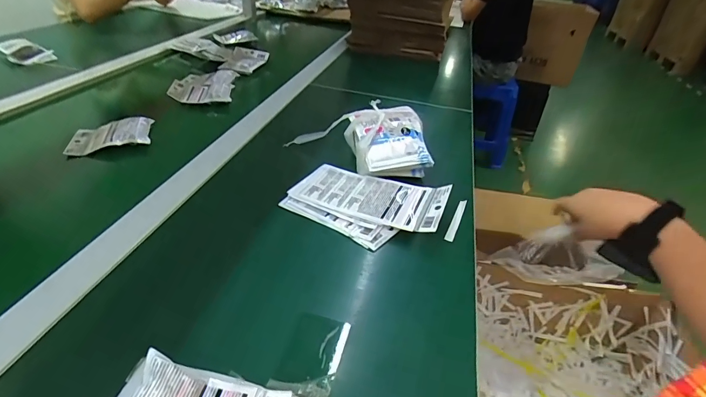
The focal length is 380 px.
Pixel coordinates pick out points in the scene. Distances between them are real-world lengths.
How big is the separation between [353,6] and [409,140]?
2.093 ft

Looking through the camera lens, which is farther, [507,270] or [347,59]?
[347,59]

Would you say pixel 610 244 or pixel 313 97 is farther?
pixel 313 97

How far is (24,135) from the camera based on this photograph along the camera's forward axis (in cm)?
146.0

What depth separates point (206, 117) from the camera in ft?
2.709

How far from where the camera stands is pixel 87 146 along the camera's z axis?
63.3 centimetres

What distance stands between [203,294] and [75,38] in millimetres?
1142

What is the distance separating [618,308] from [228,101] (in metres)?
1.029

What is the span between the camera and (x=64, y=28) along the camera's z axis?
122.6cm

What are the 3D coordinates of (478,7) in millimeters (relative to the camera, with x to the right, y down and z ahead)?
(545, -829, 1647)

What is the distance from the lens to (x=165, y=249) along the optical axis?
0.608 m

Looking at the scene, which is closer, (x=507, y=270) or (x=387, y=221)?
(x=387, y=221)

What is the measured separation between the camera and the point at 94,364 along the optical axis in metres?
0.581

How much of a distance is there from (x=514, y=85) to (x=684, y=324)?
1744 millimetres

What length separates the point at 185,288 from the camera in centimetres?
62.1

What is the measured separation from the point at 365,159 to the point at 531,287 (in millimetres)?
616

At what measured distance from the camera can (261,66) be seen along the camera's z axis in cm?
104.6

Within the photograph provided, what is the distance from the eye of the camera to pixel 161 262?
611mm

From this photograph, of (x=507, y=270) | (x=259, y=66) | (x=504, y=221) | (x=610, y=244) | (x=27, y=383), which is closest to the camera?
(x=610, y=244)

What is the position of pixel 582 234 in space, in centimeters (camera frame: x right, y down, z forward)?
(33.1, 5.2, 54.9)

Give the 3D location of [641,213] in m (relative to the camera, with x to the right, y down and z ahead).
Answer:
(0.370, 0.019, 0.487)

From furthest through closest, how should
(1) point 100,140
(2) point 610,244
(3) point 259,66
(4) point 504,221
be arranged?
(4) point 504,221 → (3) point 259,66 → (1) point 100,140 → (2) point 610,244

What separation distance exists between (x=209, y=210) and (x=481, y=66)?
1.760m
